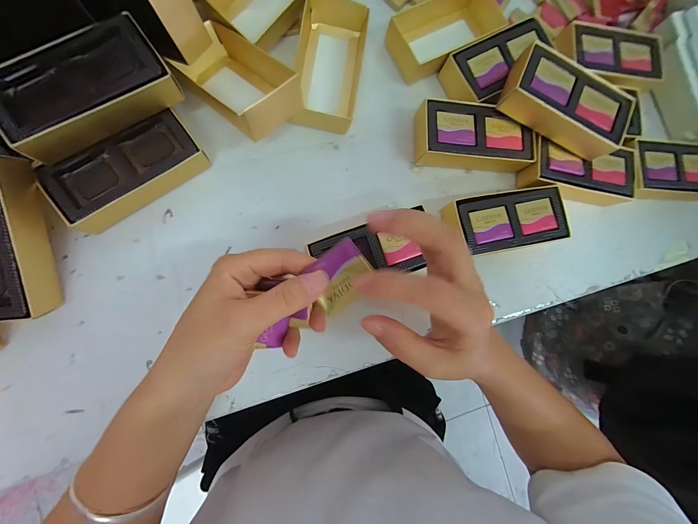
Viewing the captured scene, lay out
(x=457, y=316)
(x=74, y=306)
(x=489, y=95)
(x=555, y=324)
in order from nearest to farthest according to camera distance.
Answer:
(x=457, y=316) < (x=74, y=306) < (x=489, y=95) < (x=555, y=324)

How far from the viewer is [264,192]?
0.929ft

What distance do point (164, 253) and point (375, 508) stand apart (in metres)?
0.263

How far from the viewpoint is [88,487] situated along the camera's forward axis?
0.177 m

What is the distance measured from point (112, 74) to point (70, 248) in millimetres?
145

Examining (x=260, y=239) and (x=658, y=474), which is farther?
(x=658, y=474)

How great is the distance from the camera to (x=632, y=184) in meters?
0.314

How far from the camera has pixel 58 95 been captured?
0.694 ft

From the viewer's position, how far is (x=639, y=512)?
0.210 m

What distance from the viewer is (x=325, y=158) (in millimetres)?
297

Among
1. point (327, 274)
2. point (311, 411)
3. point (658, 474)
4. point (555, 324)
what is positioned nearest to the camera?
point (327, 274)

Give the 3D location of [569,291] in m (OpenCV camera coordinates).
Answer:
(0.239, 0.032, 0.323)

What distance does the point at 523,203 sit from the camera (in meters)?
0.291

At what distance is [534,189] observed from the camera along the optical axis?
0.962 ft

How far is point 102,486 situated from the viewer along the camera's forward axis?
177 mm

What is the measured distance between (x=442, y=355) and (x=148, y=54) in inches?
11.38

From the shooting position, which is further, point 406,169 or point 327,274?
point 406,169

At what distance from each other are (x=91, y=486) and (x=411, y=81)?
1.361ft

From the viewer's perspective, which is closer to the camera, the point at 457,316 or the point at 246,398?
the point at 457,316

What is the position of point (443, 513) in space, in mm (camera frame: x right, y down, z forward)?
(64, 170, 202)

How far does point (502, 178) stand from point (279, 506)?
0.361 metres

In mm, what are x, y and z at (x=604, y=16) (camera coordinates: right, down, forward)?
(308, -296, 359)

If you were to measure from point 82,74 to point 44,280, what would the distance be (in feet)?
0.514
